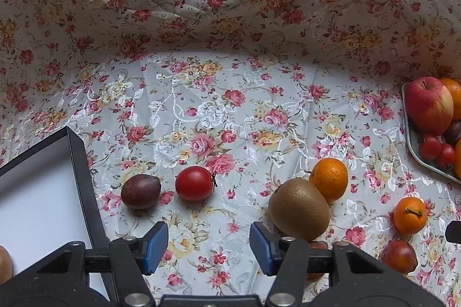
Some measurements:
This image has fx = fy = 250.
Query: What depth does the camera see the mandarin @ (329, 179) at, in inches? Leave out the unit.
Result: 8.0
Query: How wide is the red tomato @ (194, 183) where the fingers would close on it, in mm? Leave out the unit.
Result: 37
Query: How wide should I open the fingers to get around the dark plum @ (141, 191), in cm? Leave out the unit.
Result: 3.8
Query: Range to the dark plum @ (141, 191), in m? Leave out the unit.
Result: 0.223
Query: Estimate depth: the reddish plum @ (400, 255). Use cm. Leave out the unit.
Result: 17.5
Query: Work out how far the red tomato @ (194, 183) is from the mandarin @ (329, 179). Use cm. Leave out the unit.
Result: 12.3
